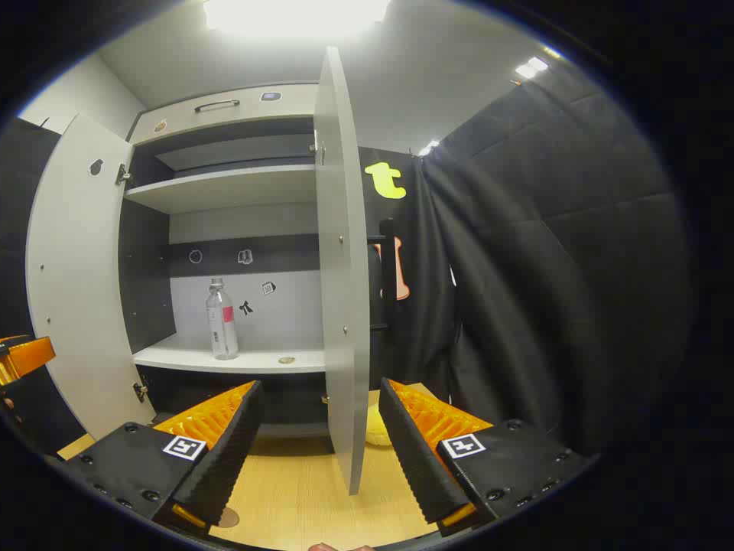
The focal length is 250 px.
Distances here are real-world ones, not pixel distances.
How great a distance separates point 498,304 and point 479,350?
0.276 m

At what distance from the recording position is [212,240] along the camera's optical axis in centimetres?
60.8

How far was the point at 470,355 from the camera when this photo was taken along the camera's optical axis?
104.0 cm

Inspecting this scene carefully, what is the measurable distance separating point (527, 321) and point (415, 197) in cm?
89.3

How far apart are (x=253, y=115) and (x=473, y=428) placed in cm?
60.8

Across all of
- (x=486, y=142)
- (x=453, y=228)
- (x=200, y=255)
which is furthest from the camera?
(x=453, y=228)

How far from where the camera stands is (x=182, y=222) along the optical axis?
1.846 ft

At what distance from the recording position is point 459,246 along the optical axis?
1097mm

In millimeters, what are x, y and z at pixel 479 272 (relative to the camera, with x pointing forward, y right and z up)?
(989, 498, 15)

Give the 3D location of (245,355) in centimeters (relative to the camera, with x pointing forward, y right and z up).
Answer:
(47.7, -27.0, -21.0)

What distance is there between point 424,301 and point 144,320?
1.108 meters

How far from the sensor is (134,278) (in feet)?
1.236

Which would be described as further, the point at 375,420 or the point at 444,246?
the point at 444,246

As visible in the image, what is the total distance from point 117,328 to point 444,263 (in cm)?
127.9

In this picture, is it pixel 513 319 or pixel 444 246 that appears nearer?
pixel 513 319

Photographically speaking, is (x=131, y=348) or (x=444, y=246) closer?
(x=131, y=348)

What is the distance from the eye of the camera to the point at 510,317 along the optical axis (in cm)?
82.0

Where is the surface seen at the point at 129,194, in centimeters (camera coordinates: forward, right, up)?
(30.8, -50.0, 21.3)

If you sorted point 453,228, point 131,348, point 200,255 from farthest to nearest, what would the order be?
1. point 453,228
2. point 200,255
3. point 131,348

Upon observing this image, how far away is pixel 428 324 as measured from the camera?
3.705 feet

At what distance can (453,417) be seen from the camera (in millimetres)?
94

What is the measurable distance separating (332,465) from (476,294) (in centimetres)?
90.9

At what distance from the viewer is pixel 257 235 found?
2.142 feet
